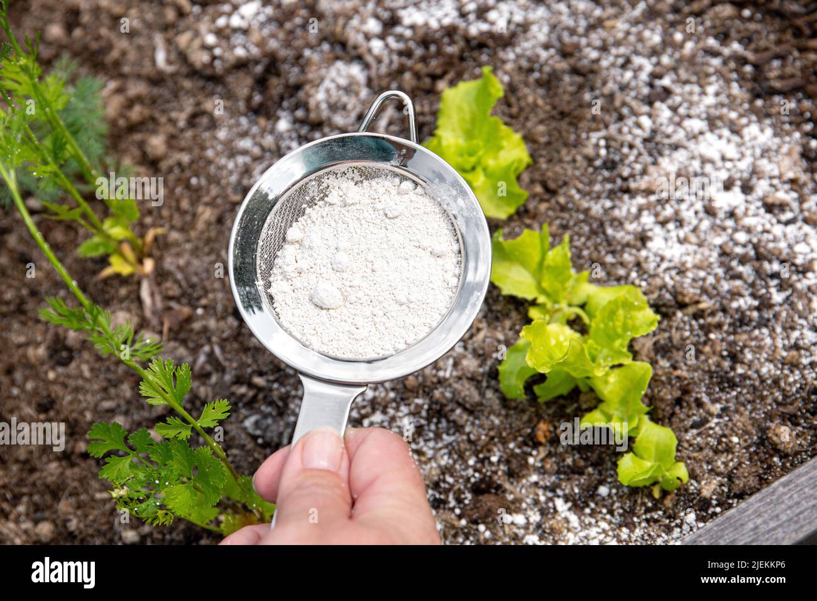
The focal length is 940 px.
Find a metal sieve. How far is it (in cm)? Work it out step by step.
Pixel: (293, 204)
Edges: (297, 439), (395, 91)
Size in pixels = √((395 − 297)² + (439 − 91)²) = 362 px
Real size ≈ 12.3 cm
Distance = focal length × real size ÷ size in pixels = 940 × 12.3 ÷ 362 = 31.9 cm
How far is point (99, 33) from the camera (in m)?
0.416
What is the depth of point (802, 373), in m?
0.345
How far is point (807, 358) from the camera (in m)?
0.346
